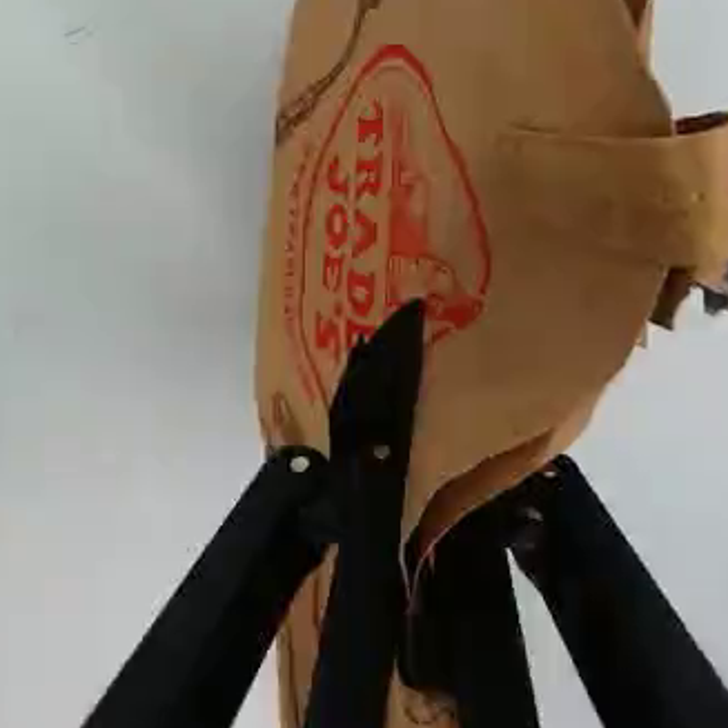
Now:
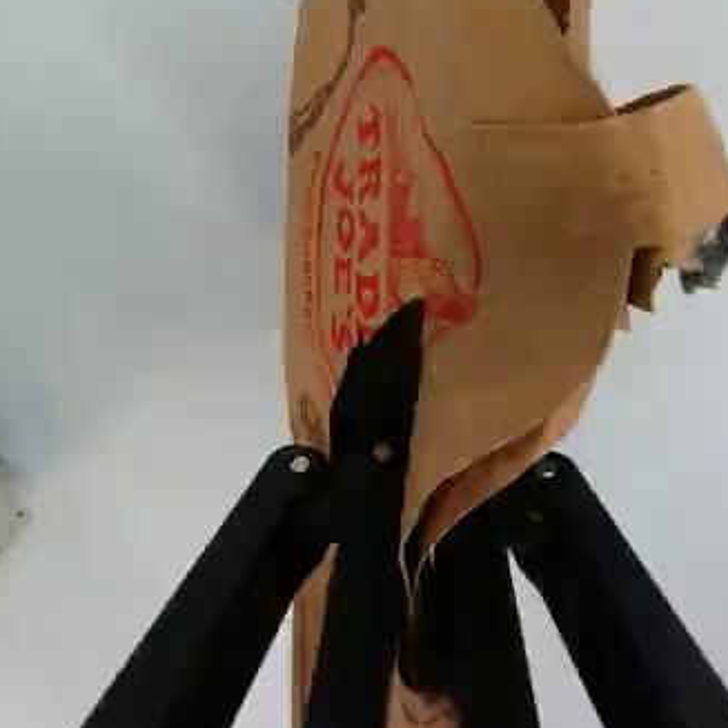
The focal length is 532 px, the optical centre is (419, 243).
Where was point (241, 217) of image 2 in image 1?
[50, 296]
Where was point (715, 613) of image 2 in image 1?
hidden
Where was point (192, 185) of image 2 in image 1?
out of view
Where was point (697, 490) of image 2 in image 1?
hidden
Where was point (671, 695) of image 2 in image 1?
on the gripper
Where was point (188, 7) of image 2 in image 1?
out of view
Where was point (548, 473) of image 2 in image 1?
on the gripper
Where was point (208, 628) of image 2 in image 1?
on the gripper
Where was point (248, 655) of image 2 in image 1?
on the gripper
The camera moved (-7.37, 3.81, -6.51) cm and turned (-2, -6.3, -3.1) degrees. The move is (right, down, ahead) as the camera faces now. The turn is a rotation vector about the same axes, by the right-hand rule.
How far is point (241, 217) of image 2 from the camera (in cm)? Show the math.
Same point in image 1: (50, 296)
Lens distortion: small
Corrected for the turn = (50, 296) rotated by (2, 6.3, 3.1) degrees = (130, 257)
Shift in x = 130 − 241 = -111 px
Pixels from centre = 130 − 419 = -289 px
Depth = (focal length × move right − pixels from centre × move ahead) / shift = (532 × (-7.37) − (-289) × (-6.51)) / (-111) = (-3920.84 − 1881.39) / (-111) = -5802.23 / (-111) = 52.3 cm
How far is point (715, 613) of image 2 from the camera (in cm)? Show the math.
Same point in image 1: hidden, so can't triangulate
Depth ≈ 76.7 cm
